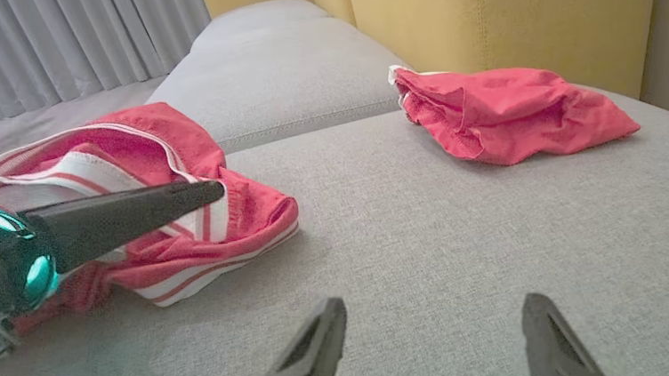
**Question:** How much more distant than the spot at (629, 328) is the garment located at (151, 142)?
**Answer:** 0.14m.

**Question:** I'm trying to tell which is farther from the camera, the spot at (394, 328) or the spot at (20, 2).
**Answer:** The spot at (20, 2).

**Question:** Find the depth of the spot at (145, 90).
**Answer:** 3.42m.

**Question:** Quick one: depth of the spot at (41, 35)?
**Answer:** 3.63m.

**Question:** Could you work out the distance between the spot at (20, 2) and the garment located at (151, 142)?
**Answer:** 3.93m.

**Question:** Is the camera more than 7m away from the spot at (119, 0)? Write 1 for yes and 0 for no.
**Answer:** 0

